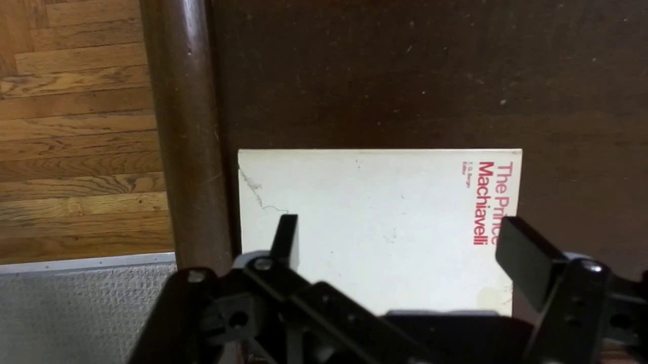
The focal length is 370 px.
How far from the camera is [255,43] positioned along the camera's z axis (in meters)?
0.24

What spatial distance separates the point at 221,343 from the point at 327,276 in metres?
0.16

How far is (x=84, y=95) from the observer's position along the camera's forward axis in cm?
93.2

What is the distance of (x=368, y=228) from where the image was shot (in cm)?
26.3

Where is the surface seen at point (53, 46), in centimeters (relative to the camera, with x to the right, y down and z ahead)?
(-66.9, -33.7, 91.1)

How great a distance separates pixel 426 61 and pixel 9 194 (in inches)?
46.95

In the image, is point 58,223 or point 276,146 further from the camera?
point 58,223

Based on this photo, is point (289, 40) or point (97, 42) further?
point (97, 42)

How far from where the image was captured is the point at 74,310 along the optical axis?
1045mm

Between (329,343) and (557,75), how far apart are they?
0.788ft

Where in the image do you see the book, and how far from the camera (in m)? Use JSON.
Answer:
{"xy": [374, 212], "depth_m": 0.260}

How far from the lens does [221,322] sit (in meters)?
0.11

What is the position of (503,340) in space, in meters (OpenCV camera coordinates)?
(0.041, 0.037, 0.087)

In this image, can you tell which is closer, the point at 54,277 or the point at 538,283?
the point at 538,283

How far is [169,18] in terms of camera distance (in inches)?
8.68

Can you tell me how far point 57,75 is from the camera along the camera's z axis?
3.034 feet

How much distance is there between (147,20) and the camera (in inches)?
8.53

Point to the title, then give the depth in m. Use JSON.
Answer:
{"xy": [483, 202], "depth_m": 0.255}

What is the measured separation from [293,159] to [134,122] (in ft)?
2.75
